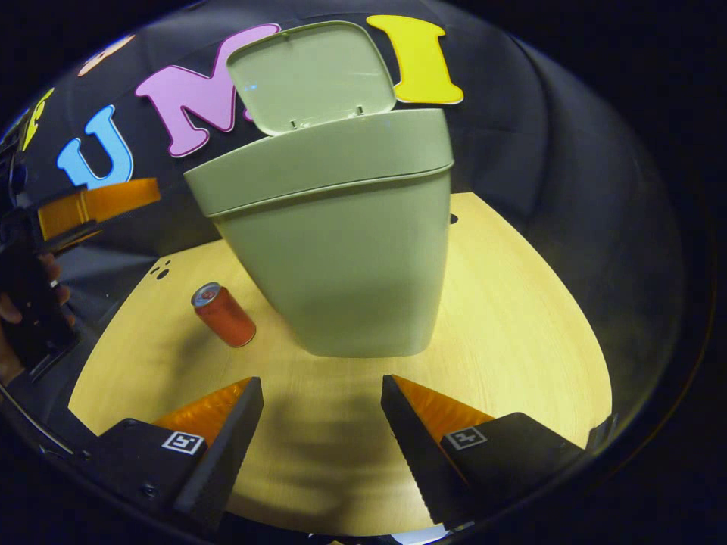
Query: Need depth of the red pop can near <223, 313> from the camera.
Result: 28.8 cm
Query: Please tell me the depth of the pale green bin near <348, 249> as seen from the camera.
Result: 16.9 cm
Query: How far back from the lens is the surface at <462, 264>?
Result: 40.2 cm
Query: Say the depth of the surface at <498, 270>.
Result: 37.3 cm
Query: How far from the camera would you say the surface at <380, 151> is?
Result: 11.6 cm
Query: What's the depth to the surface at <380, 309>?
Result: 21.8 cm
